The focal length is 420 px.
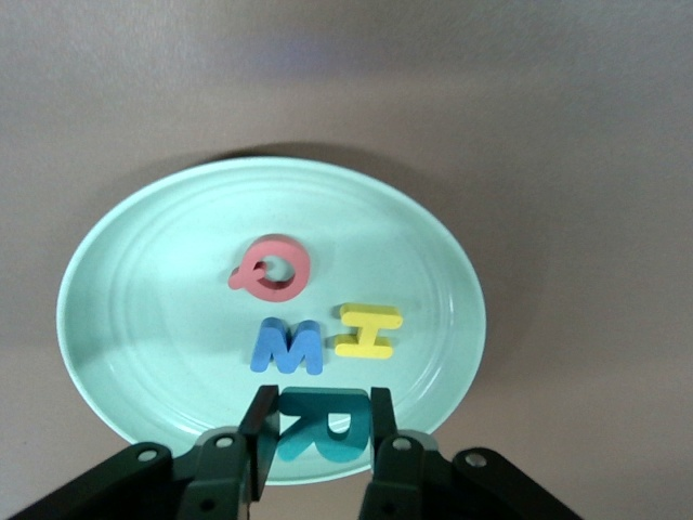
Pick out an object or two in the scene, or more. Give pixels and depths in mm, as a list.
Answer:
- mint green plate (130, 325): 209 mm

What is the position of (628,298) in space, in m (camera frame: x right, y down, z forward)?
(0.157, 0.019, 0.235)

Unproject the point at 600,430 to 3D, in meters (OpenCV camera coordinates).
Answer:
(0.176, 0.117, 0.293)

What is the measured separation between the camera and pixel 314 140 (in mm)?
178

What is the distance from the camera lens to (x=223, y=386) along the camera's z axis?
0.24 metres

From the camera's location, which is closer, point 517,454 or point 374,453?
point 374,453

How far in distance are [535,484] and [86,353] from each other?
19.7 centimetres

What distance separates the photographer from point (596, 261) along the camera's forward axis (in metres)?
0.22

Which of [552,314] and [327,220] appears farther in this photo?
[552,314]

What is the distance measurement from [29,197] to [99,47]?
0.07m

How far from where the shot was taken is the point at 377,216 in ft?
0.62

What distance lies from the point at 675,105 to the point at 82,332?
28.6 cm

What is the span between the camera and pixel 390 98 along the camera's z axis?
172 millimetres

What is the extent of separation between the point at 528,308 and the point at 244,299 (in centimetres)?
15.4

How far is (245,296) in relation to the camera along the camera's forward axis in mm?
210

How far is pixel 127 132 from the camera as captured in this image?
0.17 m

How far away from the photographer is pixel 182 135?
0.17m

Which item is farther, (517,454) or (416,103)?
(517,454)
